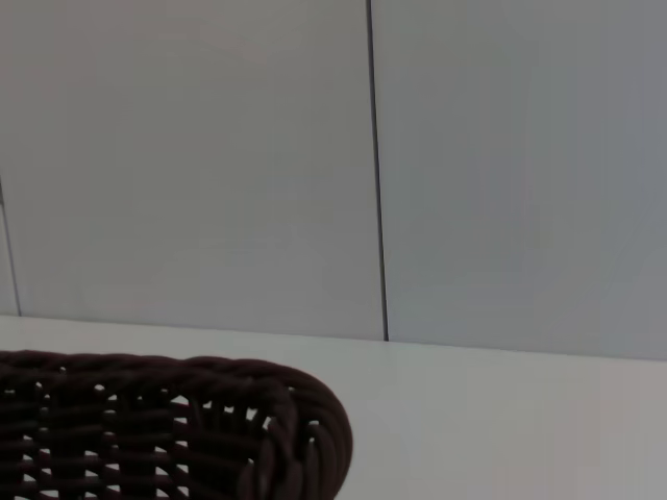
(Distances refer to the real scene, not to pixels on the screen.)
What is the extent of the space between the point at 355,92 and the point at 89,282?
35.0cm

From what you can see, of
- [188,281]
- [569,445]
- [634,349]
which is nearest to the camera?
[569,445]

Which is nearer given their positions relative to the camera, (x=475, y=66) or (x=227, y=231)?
(x=475, y=66)

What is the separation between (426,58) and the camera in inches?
19.74

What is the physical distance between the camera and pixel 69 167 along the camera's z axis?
0.63 metres

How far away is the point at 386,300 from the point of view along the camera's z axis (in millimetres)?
580

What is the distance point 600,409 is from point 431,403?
0.12 m

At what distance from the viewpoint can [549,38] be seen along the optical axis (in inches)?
18.57

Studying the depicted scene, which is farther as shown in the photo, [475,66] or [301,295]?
[301,295]

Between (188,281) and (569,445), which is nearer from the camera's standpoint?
(569,445)

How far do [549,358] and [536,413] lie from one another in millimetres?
87

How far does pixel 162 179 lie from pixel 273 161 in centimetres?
11.7

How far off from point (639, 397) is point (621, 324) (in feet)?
0.21

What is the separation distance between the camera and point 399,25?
1.639ft

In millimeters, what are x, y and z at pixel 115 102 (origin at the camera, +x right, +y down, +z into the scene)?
(-211, -140, 595)

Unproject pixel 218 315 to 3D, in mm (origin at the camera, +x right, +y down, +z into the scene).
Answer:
(-123, 64, 637)

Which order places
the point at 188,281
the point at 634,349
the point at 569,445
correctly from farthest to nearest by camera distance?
the point at 188,281 > the point at 634,349 > the point at 569,445

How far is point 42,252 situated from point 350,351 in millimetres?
345

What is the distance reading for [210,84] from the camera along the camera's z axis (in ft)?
1.85

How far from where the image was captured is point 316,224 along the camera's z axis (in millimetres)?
578

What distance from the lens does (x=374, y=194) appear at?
55.1 centimetres

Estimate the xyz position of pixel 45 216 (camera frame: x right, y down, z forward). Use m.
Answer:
(-0.303, -0.036, 0.655)

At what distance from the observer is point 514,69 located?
486mm
